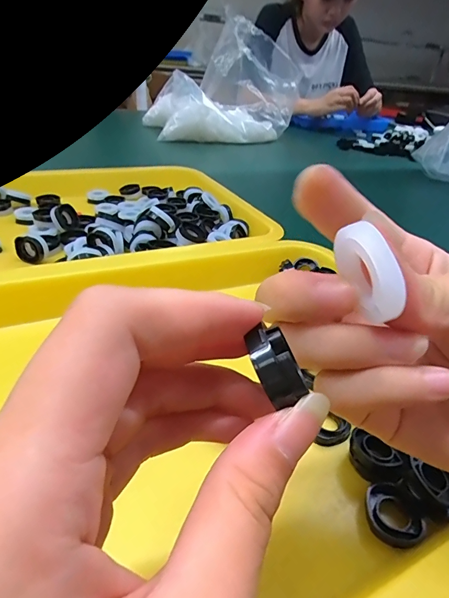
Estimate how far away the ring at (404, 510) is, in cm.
17.4
